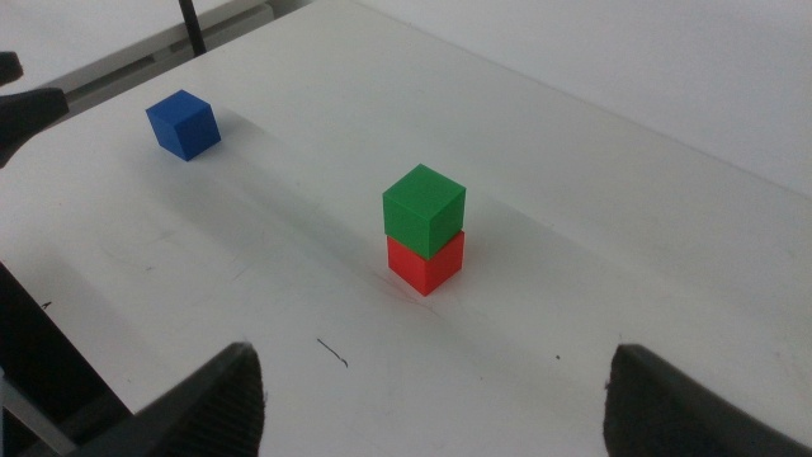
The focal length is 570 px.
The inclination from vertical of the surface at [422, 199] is 89°.
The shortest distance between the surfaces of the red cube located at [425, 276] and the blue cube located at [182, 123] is 26.4 centimetres.
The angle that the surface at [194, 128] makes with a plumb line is 4°.
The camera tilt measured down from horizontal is 50°.
